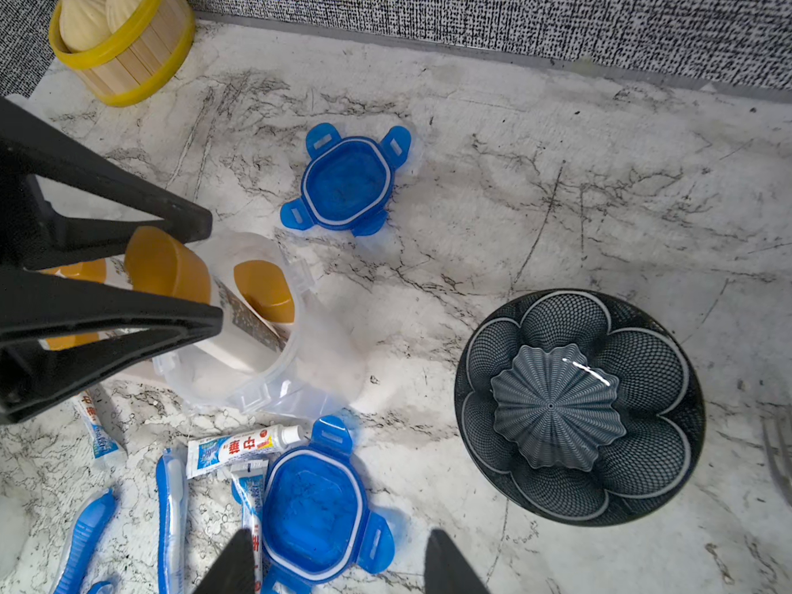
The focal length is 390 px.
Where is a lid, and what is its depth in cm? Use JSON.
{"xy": [168, 271], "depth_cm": 13.9}
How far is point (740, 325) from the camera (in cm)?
24.0
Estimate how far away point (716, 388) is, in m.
0.235
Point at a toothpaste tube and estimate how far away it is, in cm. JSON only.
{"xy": [214, 451], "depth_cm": 31.1}
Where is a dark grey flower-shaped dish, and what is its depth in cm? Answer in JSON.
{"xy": [568, 360], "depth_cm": 24.5}
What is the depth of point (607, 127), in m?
0.297
